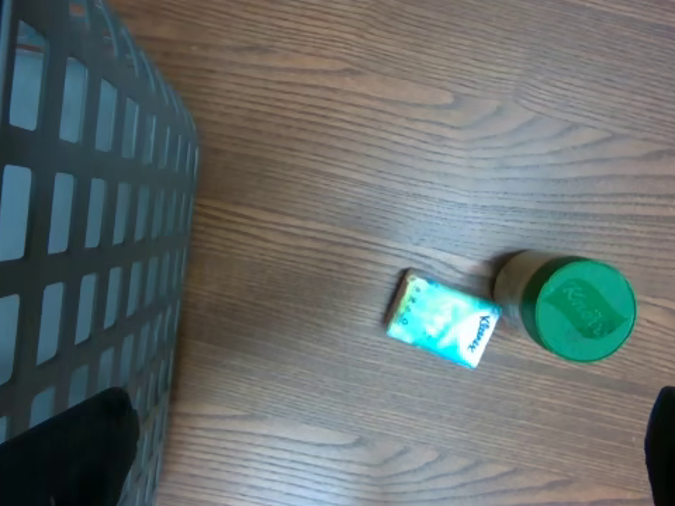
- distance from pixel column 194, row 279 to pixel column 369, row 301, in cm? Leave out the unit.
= 13.8
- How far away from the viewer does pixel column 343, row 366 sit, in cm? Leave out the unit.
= 36.8
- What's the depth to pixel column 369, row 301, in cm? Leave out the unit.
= 36.3
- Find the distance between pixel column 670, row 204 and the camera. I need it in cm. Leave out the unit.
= 35.1
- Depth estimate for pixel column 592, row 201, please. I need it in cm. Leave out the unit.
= 35.3
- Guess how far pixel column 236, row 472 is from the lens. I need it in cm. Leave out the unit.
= 37.7
